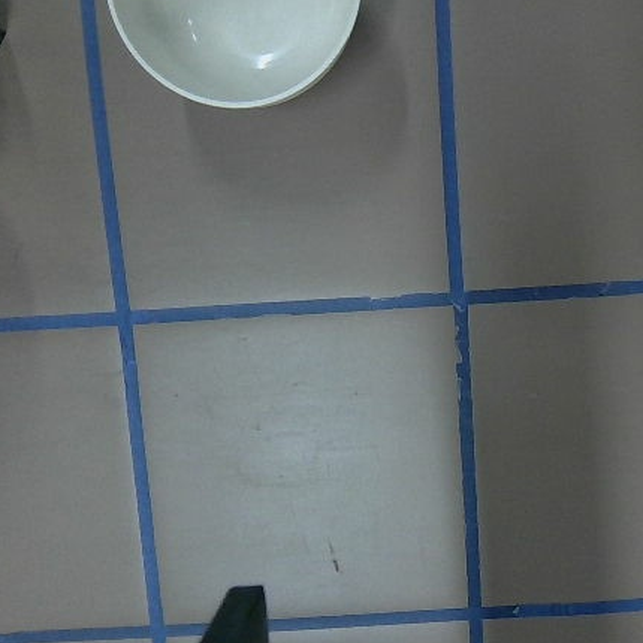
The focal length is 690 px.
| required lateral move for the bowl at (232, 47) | Left |
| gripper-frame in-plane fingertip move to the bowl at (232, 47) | Left 14.4 centimetres and up 22.6 centimetres |
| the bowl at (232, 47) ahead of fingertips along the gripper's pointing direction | 34.0 centimetres |
